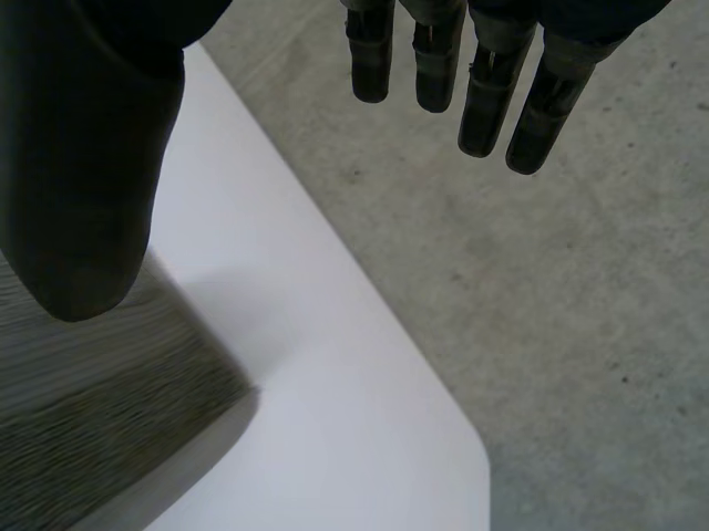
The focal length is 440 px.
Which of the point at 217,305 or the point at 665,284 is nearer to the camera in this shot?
the point at 217,305

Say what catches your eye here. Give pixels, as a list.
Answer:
- towel (90, 420)

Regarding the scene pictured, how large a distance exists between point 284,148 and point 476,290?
0.34 meters

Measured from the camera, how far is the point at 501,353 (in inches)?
23.76

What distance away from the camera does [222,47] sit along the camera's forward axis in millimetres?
637

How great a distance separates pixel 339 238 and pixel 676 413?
0.49 meters

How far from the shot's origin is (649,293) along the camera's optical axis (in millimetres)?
534

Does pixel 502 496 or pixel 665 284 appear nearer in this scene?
pixel 665 284

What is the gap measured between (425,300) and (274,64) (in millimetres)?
399

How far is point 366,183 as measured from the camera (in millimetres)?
613

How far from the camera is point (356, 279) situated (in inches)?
23.70

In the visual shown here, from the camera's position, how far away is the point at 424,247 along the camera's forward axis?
60.6 cm

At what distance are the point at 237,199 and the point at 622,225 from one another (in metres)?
0.46

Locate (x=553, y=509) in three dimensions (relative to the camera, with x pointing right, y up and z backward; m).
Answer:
(0.292, -0.357, -0.623)

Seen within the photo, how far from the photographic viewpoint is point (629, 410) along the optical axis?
0.57 metres

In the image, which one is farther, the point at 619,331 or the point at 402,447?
the point at 619,331

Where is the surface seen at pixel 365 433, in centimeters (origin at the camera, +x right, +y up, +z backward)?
(1.4, -16.1, -40.8)

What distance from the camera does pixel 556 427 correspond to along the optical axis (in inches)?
23.60
